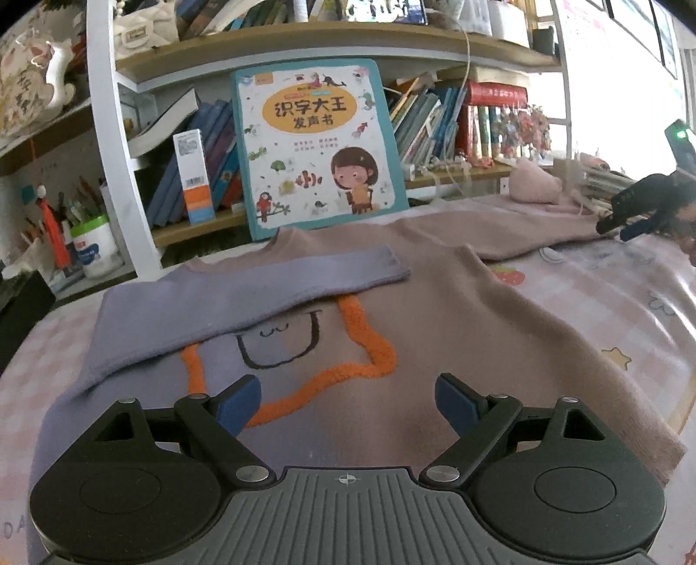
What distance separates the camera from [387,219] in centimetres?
46.0

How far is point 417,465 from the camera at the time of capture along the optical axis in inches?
5.07

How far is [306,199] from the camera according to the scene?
1.500 ft

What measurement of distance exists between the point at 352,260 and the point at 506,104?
0.623m

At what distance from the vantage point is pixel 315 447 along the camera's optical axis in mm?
140

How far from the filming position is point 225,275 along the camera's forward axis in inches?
13.02

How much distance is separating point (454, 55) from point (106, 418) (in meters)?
0.789

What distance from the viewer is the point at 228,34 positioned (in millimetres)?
327

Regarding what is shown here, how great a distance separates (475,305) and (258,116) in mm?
412

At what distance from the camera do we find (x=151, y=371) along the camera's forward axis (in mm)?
205

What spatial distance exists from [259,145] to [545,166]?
64.5 cm

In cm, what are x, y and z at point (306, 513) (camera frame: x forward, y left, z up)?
(4.8, 0.8, -3.8)

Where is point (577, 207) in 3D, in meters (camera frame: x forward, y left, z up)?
(0.470, -0.420, 0.171)

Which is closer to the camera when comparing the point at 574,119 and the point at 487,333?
the point at 487,333

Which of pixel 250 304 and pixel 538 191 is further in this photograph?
pixel 538 191

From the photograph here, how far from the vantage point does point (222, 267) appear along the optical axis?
0.365 m

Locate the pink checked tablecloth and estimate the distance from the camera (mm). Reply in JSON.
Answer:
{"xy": [600, 300], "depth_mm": 230}

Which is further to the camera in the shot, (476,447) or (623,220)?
(623,220)
